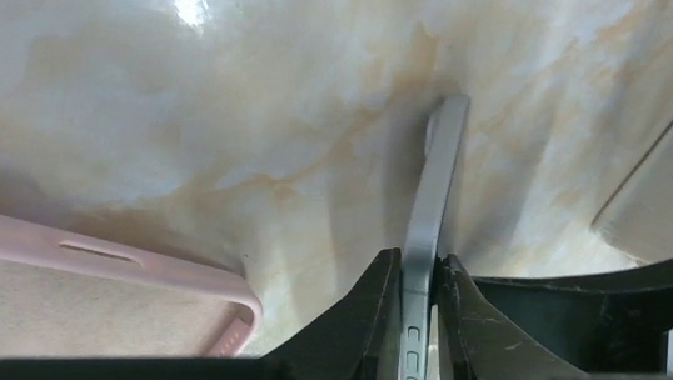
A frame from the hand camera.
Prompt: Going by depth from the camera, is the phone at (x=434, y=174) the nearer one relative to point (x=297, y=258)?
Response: yes

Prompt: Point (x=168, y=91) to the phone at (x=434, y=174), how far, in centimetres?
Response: 6.7 cm

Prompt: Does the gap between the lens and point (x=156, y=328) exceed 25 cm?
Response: no

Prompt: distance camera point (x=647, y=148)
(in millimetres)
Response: 297 mm

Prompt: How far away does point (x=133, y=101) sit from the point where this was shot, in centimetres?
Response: 11.6 cm

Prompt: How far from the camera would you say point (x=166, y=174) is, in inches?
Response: 5.1 in

